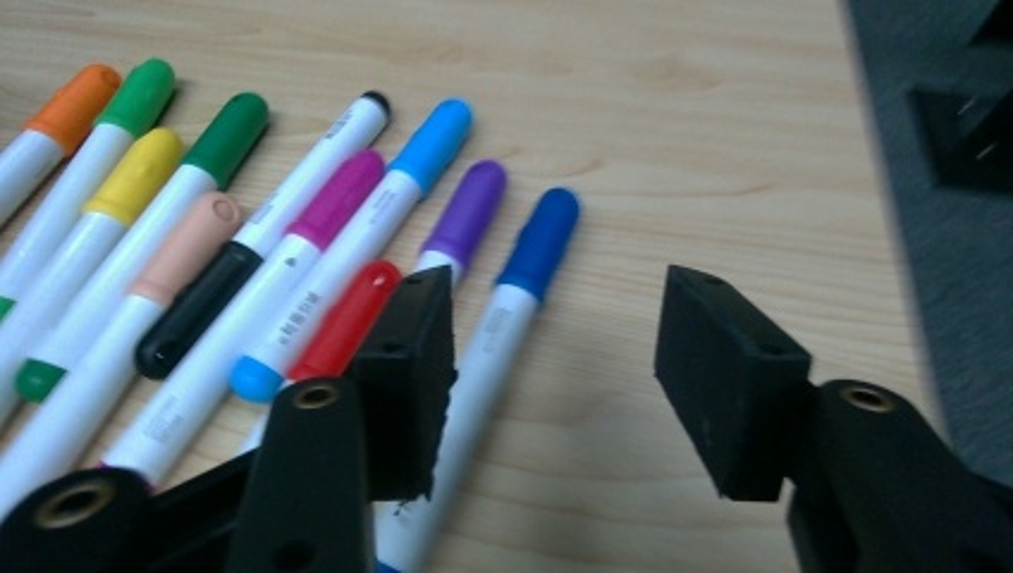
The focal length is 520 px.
If crop_x is updated from the blue-capped marker near <273, 352>'s center x to the purple cap near <474, 206>'s center x, does the crop move toward the left or right?
right

In a frame centered on the blue cap near <543, 239> with image x pointing right, is the x coordinate of the blue-capped marker near <273, 352> positive or negative?
negative

With scissors working down from the picture's top, which of the dark-blue-capped white marker near <409, 519> or the blue cap near <543, 239> do they reach first?
the blue cap

In a Cartesian frame with y pointing up over the image, would subtracting the y of the dark-blue-capped white marker near <409, 519> from the y of the blue cap near <543, 239> give a positive or negative number?
positive

